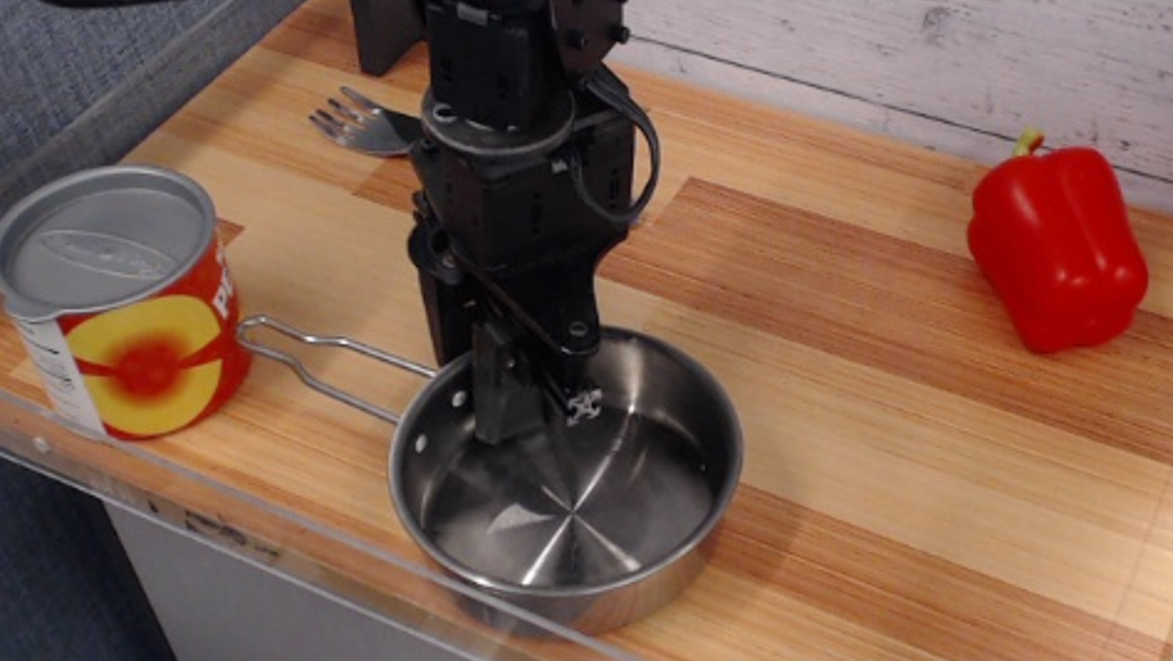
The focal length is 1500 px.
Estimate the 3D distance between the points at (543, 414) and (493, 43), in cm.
12.7
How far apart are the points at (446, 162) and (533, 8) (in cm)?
6.2
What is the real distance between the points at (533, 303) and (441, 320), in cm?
6.6
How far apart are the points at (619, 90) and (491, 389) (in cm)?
9.5
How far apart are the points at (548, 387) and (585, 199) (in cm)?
5.3
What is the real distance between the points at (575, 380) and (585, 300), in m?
0.022
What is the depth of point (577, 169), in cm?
40.8
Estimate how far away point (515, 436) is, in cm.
44.5
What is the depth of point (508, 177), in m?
0.396
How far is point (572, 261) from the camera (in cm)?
42.0
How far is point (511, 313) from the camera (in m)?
0.430
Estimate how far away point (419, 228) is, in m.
0.449
